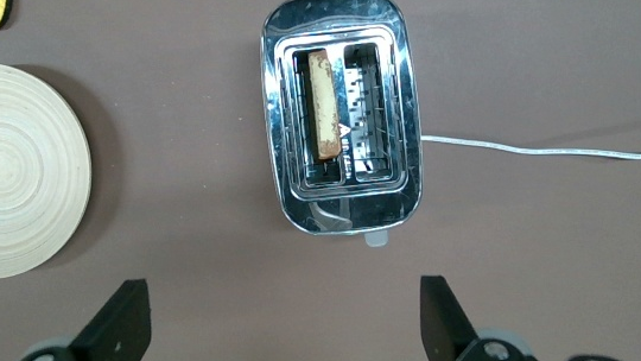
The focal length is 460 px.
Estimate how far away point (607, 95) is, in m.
0.63
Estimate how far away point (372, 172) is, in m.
0.48
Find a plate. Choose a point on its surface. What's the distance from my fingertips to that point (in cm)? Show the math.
Where the fingertips would meet: at (285, 285), depth ≈ 16.4 cm
Plate: at (11, 149), depth ≈ 65.0 cm
Forward = object depth − fingertip depth = 65.0 − 16.4 = 48.6 cm
Right of the fingertips ≈ -42.5 cm
Down from the fingertips ≈ -1.6 cm
Straight-line distance = √(forward² + right² + down²) = √(48.6² + (-42.5)² + (-1.6)²) = 64.6 cm
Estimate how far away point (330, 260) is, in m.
0.66
